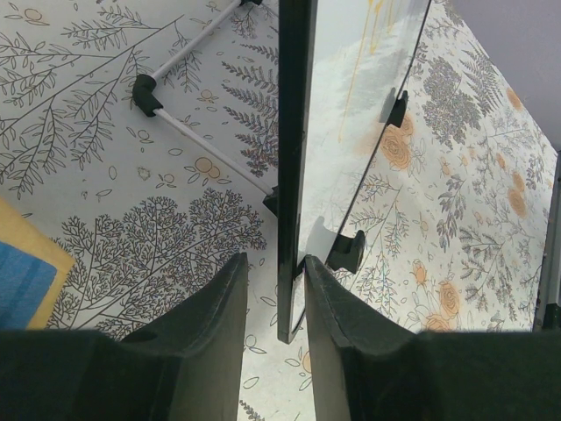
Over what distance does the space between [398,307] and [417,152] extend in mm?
165

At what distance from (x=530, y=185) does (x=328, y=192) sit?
47.5 cm

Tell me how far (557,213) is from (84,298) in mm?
590

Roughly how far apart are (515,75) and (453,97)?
0.270 metres

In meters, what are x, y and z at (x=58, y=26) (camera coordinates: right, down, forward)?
(-0.122, -0.100, 0.206)

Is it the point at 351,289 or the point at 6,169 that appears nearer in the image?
the point at 6,169

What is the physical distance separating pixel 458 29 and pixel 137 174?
21.57 inches

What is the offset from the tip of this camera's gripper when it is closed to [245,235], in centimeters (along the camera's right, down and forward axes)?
(-2.0, -0.5, 7.7)

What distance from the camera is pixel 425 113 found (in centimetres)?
40.6

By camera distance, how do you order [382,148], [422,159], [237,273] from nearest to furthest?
[237,273] < [382,148] < [422,159]

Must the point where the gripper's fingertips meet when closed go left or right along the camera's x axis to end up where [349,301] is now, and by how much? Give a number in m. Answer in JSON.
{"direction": "right", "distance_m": 0.019}

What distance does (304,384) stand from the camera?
8.37 inches

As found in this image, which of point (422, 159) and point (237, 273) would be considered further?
point (422, 159)

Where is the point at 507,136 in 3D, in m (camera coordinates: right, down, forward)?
(0.312, -0.102, 0.513)

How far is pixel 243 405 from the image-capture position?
19.0 centimetres

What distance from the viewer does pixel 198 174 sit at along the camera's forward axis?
0.223 meters

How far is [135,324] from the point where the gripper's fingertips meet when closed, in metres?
0.079

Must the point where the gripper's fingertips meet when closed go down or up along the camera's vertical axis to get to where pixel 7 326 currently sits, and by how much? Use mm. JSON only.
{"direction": "down", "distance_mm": 23}

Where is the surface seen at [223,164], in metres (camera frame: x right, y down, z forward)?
(-0.036, -0.029, 0.235)

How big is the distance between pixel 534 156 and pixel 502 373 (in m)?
0.633

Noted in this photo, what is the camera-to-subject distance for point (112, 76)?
0.214 metres

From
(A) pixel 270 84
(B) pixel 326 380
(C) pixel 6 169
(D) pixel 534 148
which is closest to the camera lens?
(B) pixel 326 380

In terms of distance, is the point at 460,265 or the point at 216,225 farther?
the point at 460,265

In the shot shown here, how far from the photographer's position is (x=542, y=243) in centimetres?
45.8

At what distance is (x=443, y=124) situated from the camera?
0.420 meters

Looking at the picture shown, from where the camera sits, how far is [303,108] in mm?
82

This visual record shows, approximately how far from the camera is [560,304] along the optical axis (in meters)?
0.415
